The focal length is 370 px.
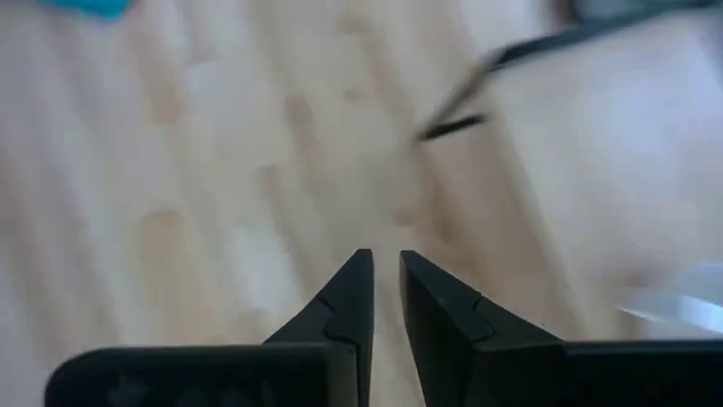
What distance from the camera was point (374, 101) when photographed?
0.412 m

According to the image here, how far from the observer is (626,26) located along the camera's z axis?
27.0 cm

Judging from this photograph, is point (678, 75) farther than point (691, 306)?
Yes

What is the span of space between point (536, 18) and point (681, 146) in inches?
9.95

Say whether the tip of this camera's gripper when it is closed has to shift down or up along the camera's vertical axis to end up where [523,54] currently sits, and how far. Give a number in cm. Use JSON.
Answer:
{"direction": "up", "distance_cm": 11.4}

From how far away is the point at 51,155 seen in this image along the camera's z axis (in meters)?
0.373

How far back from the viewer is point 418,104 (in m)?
0.416

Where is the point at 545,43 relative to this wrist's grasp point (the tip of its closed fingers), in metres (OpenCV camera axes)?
(0.111, -0.124, 0.132)

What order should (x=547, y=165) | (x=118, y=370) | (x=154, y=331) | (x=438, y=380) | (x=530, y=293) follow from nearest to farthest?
(x=118, y=370) → (x=438, y=380) → (x=547, y=165) → (x=154, y=331) → (x=530, y=293)

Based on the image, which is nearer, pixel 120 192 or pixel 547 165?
pixel 547 165

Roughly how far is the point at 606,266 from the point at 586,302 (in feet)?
0.096

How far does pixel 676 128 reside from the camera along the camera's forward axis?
0.893 ft

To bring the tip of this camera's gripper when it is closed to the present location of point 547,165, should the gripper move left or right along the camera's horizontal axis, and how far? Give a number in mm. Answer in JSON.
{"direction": "right", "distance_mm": 123}

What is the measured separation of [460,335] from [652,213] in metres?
0.277

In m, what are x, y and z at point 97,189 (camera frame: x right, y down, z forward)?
(-0.269, -0.014, 0.373)

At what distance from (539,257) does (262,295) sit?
303 mm

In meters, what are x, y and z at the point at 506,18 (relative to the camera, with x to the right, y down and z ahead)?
(0.176, -0.222, 0.440)

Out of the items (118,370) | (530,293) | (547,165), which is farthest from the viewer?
(530,293)

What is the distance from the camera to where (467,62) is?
42.8 centimetres

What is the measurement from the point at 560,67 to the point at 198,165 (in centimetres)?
34.4

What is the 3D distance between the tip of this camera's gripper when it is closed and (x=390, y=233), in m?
0.288

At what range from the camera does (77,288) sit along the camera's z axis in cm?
36.1

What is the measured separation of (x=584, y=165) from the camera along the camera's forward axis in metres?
0.263

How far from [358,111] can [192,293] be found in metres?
0.258

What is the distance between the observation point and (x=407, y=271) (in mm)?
98

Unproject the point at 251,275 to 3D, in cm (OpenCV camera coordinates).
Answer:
(-11.2, 7.4, 37.7)

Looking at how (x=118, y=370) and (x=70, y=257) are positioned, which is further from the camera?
(x=70, y=257)
